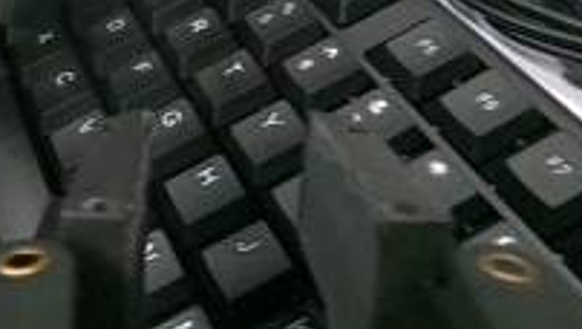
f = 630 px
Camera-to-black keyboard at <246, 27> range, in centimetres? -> 16
